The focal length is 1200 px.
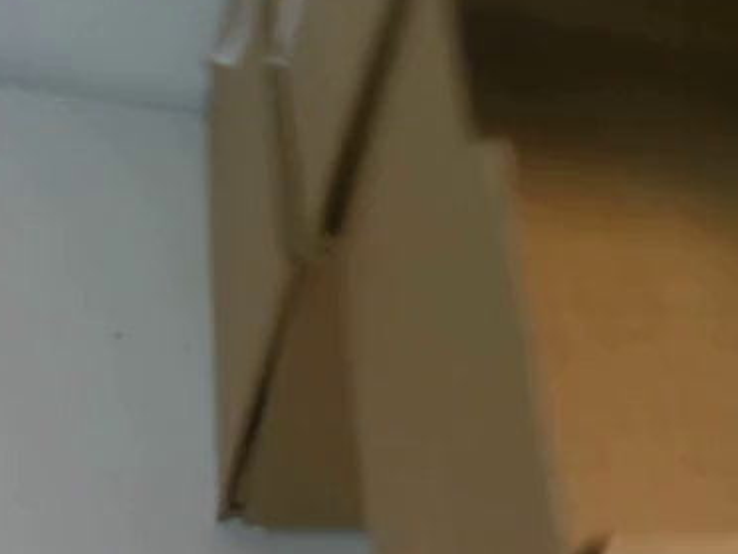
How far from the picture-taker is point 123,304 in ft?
1.525

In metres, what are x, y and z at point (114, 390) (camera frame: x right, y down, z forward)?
(-0.090, 0.040, 0.431)

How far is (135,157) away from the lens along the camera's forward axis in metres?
0.540

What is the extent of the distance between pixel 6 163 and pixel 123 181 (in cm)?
4.8

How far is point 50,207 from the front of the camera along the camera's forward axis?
1.642 feet

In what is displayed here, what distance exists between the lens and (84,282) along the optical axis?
1.541ft

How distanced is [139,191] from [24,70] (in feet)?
0.258

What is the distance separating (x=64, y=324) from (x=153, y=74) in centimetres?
14.8

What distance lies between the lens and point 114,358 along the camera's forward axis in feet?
1.451

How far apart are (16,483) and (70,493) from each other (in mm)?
17

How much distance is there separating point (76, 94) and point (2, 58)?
1.36 inches

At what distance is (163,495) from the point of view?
0.400 meters

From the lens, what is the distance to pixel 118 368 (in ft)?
1.441

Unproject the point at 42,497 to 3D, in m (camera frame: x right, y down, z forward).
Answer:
(-0.105, 0.071, 0.390)

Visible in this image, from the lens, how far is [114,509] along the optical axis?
0.392m

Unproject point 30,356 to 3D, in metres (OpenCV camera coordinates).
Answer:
(-0.120, 0.029, 0.435)

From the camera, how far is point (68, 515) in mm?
387
